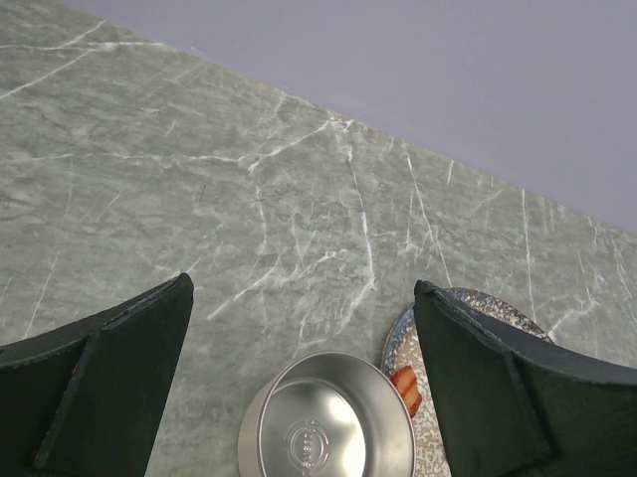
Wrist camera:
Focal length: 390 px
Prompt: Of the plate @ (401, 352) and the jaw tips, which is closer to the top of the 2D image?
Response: The jaw tips.

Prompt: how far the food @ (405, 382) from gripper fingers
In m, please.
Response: 0.237

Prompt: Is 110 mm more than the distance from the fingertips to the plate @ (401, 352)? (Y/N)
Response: N.

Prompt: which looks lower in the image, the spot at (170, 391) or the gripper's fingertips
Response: The spot at (170, 391).

